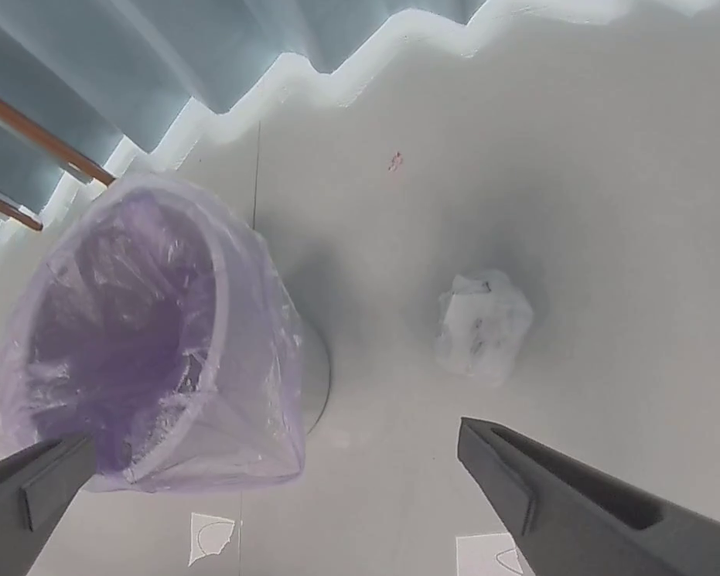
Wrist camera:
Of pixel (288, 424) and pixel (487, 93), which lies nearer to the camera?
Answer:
Pixel (288, 424)
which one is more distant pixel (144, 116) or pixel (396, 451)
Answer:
Pixel (144, 116)
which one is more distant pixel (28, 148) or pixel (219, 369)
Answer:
Pixel (28, 148)
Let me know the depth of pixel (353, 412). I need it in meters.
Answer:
Approx. 0.423 meters
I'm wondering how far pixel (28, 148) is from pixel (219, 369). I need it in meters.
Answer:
Approx. 0.855 meters
